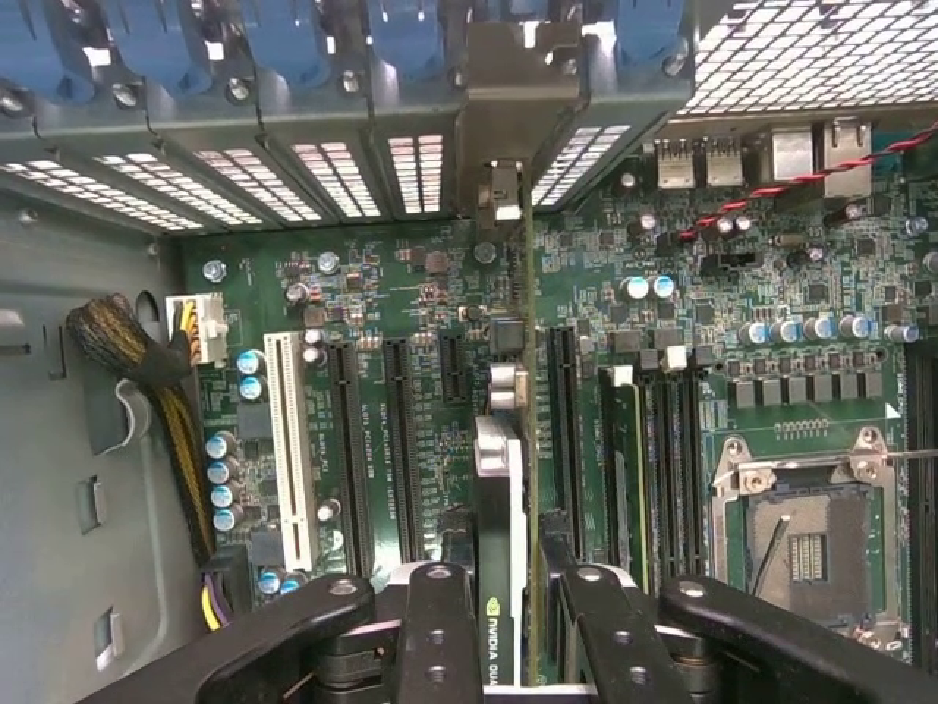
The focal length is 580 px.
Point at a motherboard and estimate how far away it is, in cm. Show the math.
Position in the image: (721, 380)
Edge pixels: (201, 411), (907, 411)
Size in pixels = 907 - 201 = 706 px
Real size ≈ 27.5 cm
Distance = focal length * real size / size in pixels = 580 * 27.5 / 706 = 22.6 cm
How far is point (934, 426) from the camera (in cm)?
22.8
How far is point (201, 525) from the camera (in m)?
0.209
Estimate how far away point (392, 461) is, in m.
0.218
